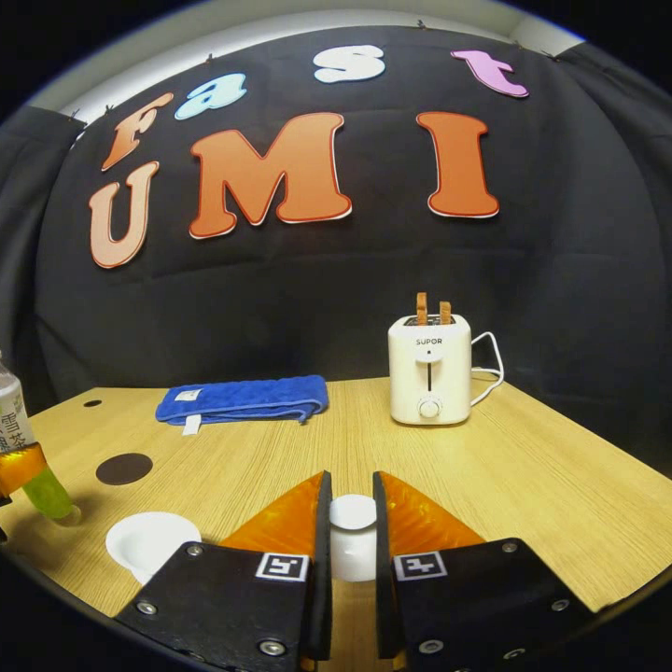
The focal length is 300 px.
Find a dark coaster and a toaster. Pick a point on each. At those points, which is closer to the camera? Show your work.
Dark coaster: at (125, 469), depth ≈ 33.1 cm
Toaster: at (428, 370), depth ≈ 42.6 cm
Compare the depths: 33.1 < 42.6
Answer: dark coaster
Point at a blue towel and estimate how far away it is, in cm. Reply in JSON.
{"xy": [242, 399], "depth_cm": 57.8}
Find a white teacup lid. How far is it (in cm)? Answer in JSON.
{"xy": [355, 511], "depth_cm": 11.8}
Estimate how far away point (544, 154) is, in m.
0.463
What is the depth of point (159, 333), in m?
0.699
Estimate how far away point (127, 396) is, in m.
0.679
